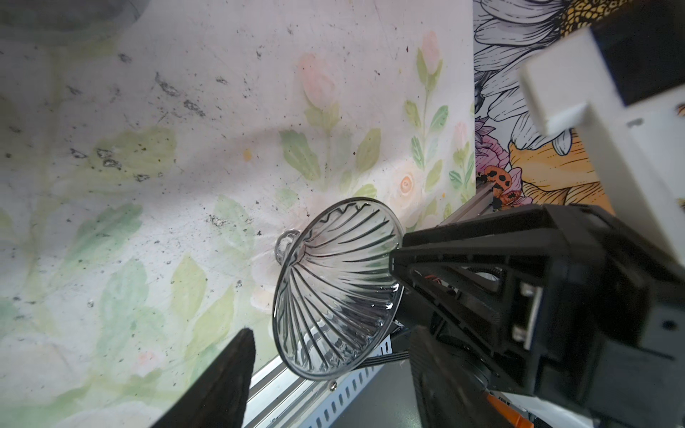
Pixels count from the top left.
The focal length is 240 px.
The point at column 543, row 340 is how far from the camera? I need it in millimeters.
The depth is 99mm.
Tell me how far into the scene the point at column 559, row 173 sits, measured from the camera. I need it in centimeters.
It's 40.3cm away.
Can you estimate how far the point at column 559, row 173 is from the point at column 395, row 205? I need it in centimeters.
I get 32.3cm.
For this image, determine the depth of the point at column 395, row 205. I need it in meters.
Roughly 0.302m.
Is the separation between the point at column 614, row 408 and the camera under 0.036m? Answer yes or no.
no
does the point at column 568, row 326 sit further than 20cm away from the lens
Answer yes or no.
no
